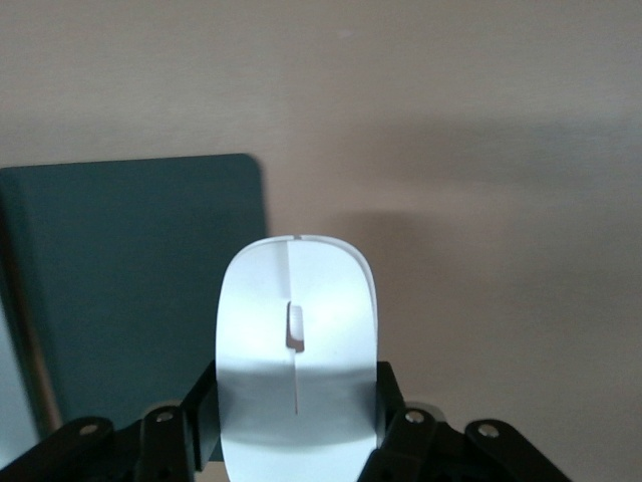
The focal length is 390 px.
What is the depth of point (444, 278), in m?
0.22
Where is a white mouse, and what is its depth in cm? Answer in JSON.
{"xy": [297, 351], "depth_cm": 13.6}
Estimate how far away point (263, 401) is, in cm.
13.8
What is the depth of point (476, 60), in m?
0.19
